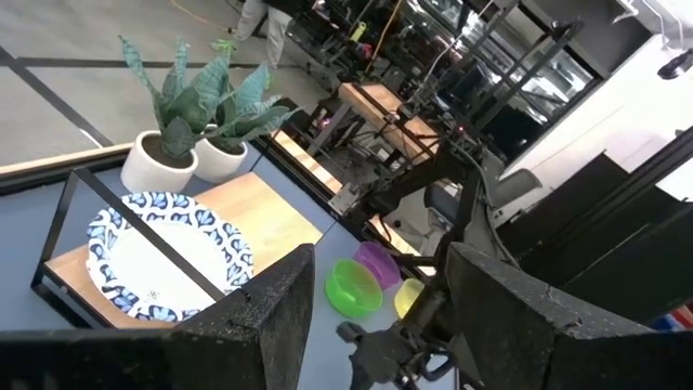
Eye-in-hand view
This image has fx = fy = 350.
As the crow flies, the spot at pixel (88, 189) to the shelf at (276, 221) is 36.8 centimetres.
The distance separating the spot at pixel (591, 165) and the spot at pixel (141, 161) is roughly 486.1 centimetres.
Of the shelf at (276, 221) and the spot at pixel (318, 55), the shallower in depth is the shelf at (276, 221).
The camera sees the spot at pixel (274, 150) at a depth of 92.7 centimetres.
